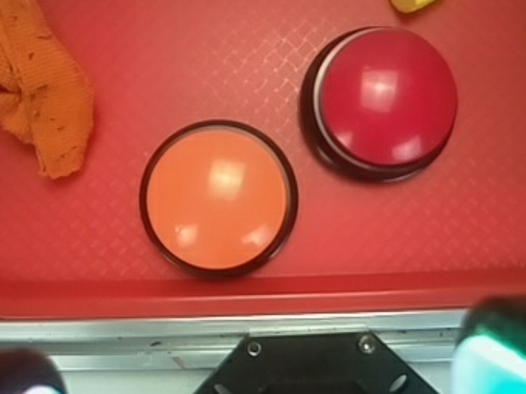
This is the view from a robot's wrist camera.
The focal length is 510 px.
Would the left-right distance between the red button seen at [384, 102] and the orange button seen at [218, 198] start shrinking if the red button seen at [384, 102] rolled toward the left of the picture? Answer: yes
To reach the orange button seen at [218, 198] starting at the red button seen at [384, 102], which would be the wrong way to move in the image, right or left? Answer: right
